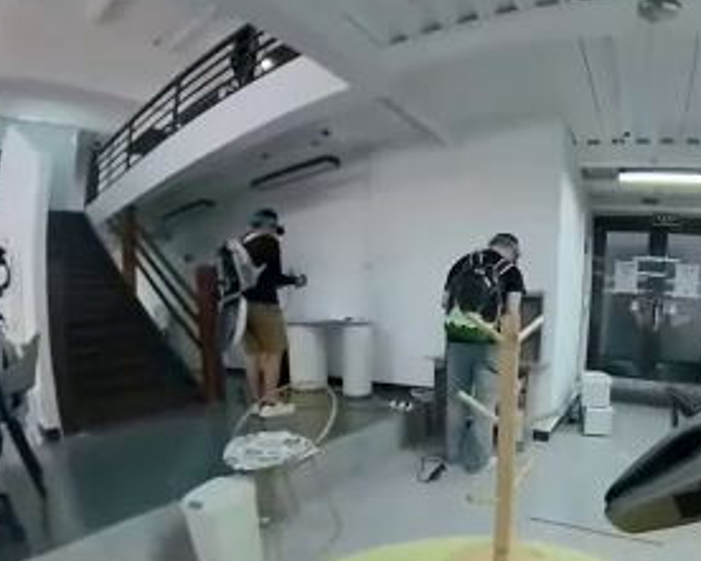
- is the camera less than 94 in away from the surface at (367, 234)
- no
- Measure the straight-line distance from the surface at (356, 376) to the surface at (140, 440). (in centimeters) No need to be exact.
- roughly 190 cm
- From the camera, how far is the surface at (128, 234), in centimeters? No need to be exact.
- Somewhere near 500 cm.
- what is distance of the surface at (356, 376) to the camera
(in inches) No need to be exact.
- Estimated at 140 in.
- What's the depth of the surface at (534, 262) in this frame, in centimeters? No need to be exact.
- I'd estimate 306 cm.
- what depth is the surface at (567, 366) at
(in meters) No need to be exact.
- It's about 3.42 m away.
